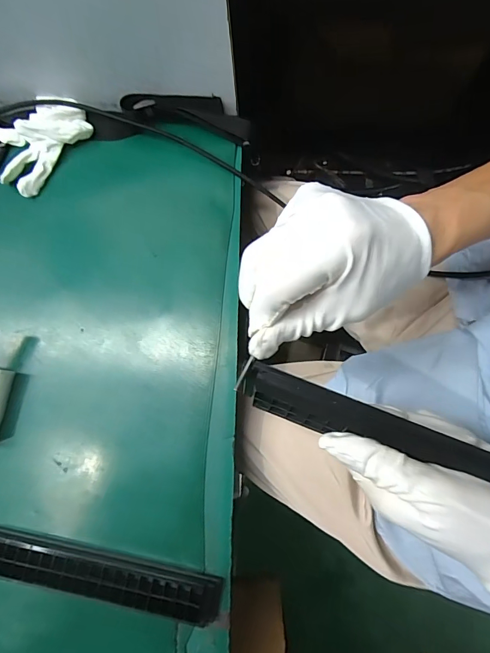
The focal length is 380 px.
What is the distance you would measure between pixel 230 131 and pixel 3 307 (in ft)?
1.041

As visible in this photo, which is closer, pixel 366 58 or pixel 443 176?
pixel 366 58

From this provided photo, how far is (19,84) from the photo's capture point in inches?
16.39

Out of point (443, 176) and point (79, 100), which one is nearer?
point (79, 100)

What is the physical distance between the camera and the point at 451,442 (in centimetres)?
21.2

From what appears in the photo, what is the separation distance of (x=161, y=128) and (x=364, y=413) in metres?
0.383

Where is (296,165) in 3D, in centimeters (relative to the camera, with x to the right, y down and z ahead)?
(14.3, -44.6, 101.8)

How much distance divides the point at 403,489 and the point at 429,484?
0.045 feet

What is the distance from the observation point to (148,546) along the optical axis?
0.366 metres

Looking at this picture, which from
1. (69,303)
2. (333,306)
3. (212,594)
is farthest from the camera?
(69,303)

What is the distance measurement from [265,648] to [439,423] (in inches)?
16.82

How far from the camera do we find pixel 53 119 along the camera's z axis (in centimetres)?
42.2

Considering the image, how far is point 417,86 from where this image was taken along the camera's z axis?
2.518 feet

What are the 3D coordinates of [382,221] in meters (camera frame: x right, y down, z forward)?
(0.077, -0.059, 0.205)

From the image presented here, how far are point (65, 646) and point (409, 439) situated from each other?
1.189 ft

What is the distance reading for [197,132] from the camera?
1.413 ft

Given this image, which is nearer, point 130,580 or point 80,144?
point 130,580

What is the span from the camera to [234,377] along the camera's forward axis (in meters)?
0.392

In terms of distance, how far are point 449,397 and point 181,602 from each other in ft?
0.951

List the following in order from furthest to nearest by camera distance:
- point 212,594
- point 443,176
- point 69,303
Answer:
point 443,176 → point 69,303 → point 212,594

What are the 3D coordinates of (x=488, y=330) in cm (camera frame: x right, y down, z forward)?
(18.7, 0.2, 28.5)

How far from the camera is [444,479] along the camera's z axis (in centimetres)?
20.0

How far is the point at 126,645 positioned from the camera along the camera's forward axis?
35.1cm
